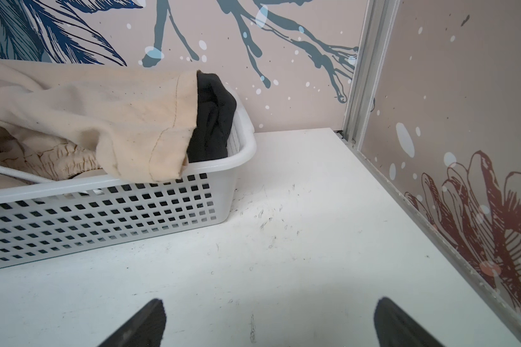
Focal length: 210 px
how far to the white basket at (44,220) from the fingertips
[A] 50cm [B] 23cm
[B]

